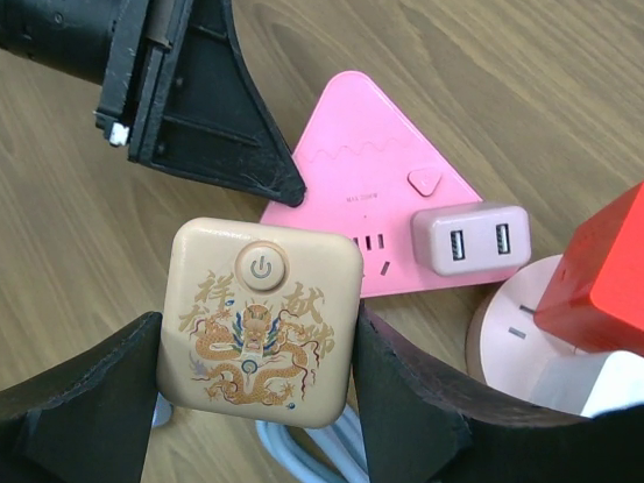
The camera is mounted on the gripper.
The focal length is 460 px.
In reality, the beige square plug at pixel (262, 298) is 0.054 m wide.
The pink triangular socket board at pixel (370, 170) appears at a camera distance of 0.230 m.
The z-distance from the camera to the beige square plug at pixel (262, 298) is 0.129 m.
